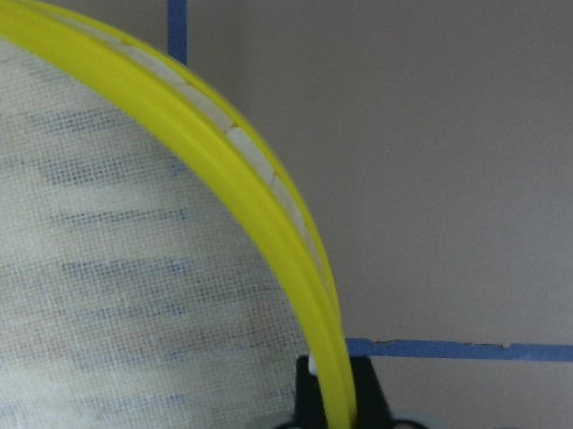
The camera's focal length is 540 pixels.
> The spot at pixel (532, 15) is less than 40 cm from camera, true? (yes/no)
yes
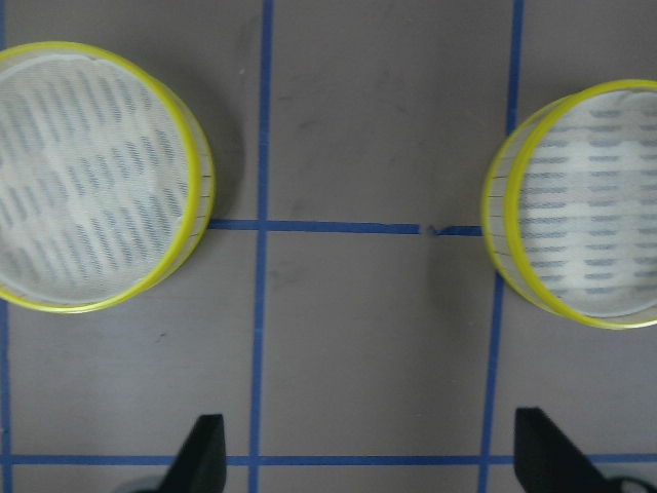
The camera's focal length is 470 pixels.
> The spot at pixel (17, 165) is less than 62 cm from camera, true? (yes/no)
yes
